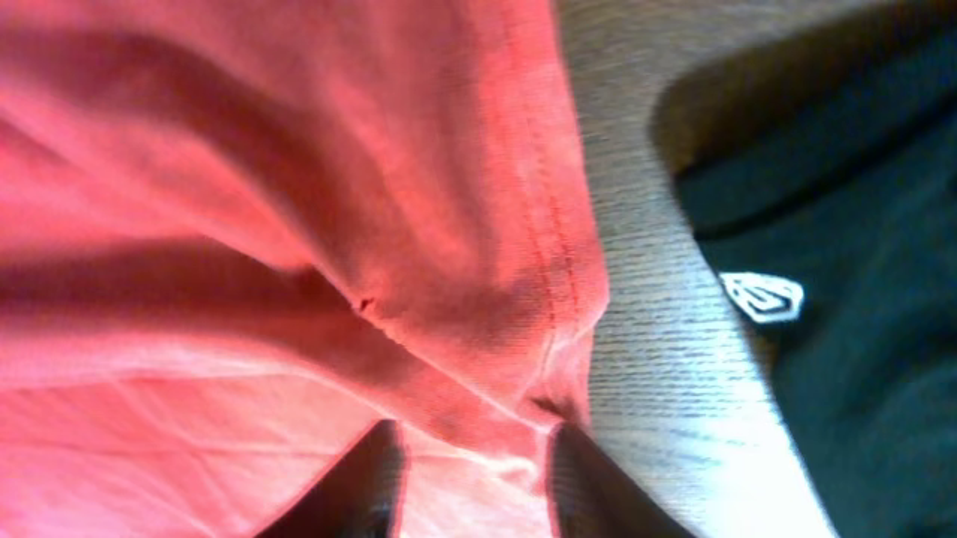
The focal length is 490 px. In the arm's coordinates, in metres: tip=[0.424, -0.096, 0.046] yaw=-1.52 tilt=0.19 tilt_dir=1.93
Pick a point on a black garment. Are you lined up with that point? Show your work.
Black garment: at (826, 209)
Going straight down, the gripper lands at: (501, 329)
Gap right in the image ≈ 0.066 m
Gap up in the image ≈ 0.040 m
Image right, in the arm's axes = (cos(yaw), sin(yaw)) = (cos(-1.52), sin(-1.52)) = (0.051, -0.999)
Image up, in the arm's axes = (-sin(yaw), cos(yaw)) = (0.999, 0.051)
Move = gap right * image right + gap up * image up = 0.066 * (0.051, -0.999) + 0.040 * (0.999, 0.051) = (0.043, -0.064) m
New position = tip + move = (0.424, -0.096) + (0.043, -0.064) = (0.467, -0.160) m
Length of the move = sqrt(0.043^2 + (-0.064)^2) = 0.077 m
Lined up (within 0.02 m)? 0.077 >= 0.02, so no
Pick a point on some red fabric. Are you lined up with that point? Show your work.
Red fabric: at (301, 251)
Going straight down, the gripper lands at: (501, 329)
Gap right in the image ≈ -0.057 m
Gap up in the image ≈ 0.015 m
Image right, in the arm's axes = (cos(yaw), sin(yaw)) = (cos(-1.52), sin(-1.52)) = (0.051, -0.999)
Image up, in the arm's axes = (-sin(yaw), cos(yaw)) = (0.999, 0.051)
Move = gap right * image right + gap up * image up = -0.057 * (0.051, -0.999) + 0.015 * (0.999, 0.051) = (0.012, 0.058) m
New position = tip + move = (0.424, -0.096) + (0.012, 0.058) = (0.436, -0.038) m
Length of the move = sqrt(0.012^2 + 0.058^2) = 0.059 m
Lined up (within 0.02 m)? 0.059 >= 0.02, so no
